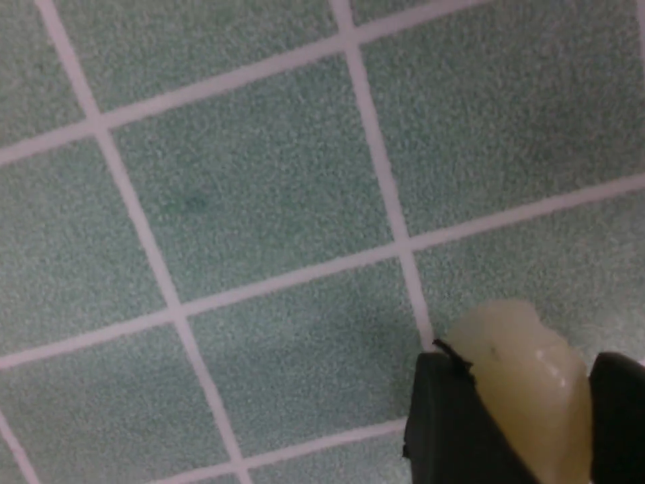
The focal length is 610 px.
What's the distance from my viewpoint to pixel column 404, row 109? Tell me briefly.
That's 118 mm.
distance from camera to pixel column 377, row 425? Tell me briefly.
It's roughly 141 mm from the lens.
Estimate the distance from the camera to pixel column 267, row 407. Tell me briefly.
About 139 mm from the camera.
how far away is pixel column 316, row 151 from the camera in this shot
Tell me briefly.
It's about 120 mm away.
Give me the depth of pixel column 380, row 107. Tell me briefly.
It's about 117 mm away.
At what distance from the camera does pixel column 89, row 324 appear? Tell me briefly.
About 131 mm.
